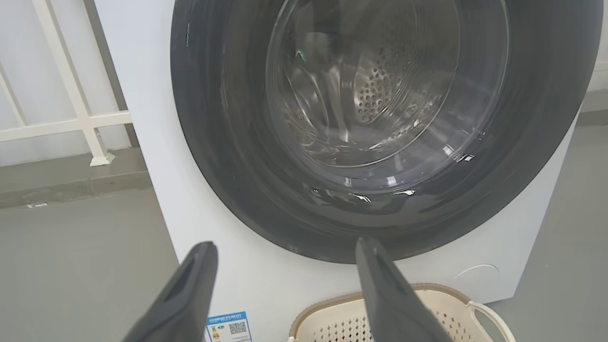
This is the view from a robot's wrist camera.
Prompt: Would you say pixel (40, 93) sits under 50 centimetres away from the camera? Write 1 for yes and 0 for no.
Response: 0

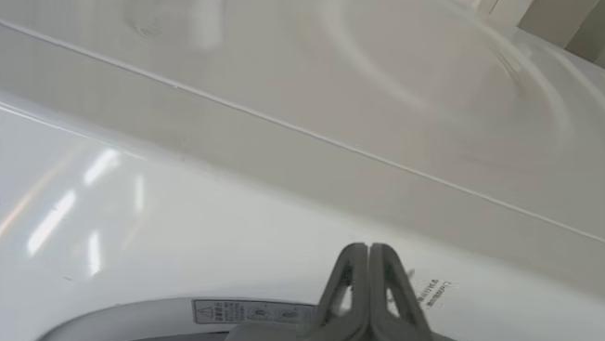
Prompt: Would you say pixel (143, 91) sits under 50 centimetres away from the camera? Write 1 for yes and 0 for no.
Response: 1

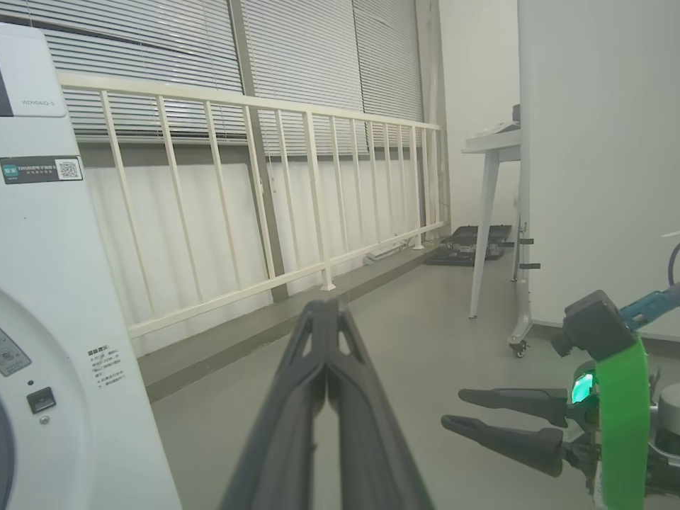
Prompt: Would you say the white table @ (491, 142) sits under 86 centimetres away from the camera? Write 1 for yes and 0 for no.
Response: 0

